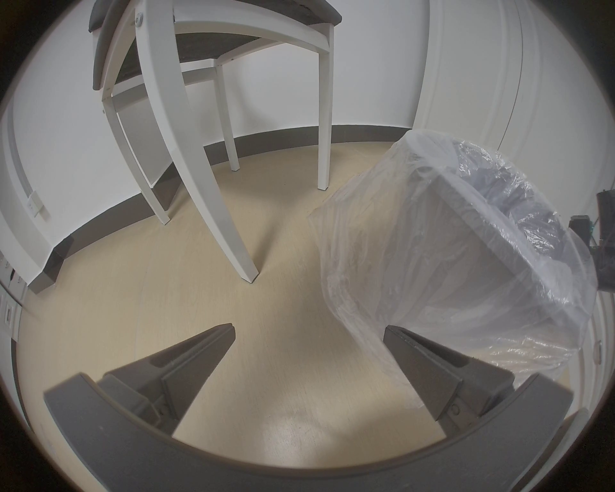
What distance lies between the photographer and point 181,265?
0.32m

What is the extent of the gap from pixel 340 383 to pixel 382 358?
0.240 ft

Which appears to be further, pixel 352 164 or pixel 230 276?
pixel 352 164

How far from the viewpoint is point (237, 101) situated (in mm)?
494

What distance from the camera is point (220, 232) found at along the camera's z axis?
18.9cm

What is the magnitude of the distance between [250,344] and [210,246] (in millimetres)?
236

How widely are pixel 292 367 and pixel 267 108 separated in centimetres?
83.8

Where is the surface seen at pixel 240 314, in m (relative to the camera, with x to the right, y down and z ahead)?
(-0.113, 0.114, 0.257)

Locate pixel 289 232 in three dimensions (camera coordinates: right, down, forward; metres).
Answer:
(-0.041, -0.031, 0.370)

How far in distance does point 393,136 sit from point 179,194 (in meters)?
1.14

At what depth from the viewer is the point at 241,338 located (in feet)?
0.76

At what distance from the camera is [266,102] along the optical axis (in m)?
0.53

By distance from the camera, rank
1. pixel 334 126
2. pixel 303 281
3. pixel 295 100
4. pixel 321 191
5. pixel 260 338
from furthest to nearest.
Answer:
pixel 334 126 > pixel 295 100 > pixel 321 191 > pixel 303 281 > pixel 260 338

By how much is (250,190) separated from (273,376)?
481mm

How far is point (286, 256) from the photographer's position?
331mm

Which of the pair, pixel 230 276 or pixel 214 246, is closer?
pixel 230 276

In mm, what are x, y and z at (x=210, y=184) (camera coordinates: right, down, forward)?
(-100, -64, 150)

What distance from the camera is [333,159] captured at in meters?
0.63

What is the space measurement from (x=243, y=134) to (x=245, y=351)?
0.77 metres

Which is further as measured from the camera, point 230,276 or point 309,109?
point 309,109

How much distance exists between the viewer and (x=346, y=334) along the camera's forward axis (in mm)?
236

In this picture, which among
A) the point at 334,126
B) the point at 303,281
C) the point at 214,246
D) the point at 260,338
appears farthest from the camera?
the point at 334,126

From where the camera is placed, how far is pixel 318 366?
0.681ft
